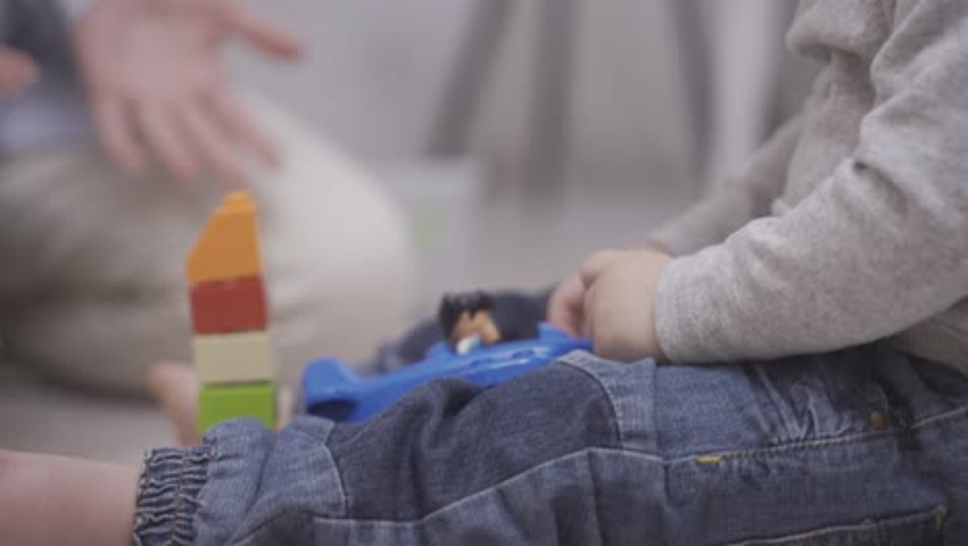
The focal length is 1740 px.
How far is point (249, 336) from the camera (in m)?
0.74
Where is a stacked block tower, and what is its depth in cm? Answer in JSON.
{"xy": [230, 317], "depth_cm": 74.2}
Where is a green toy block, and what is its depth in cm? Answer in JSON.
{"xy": [236, 404], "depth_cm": 75.7}
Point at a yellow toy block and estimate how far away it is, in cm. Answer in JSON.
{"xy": [226, 245], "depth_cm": 72.7}
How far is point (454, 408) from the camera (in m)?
0.68
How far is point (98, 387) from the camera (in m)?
1.13
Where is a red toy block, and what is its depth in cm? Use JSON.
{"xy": [228, 307], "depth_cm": 73.9}
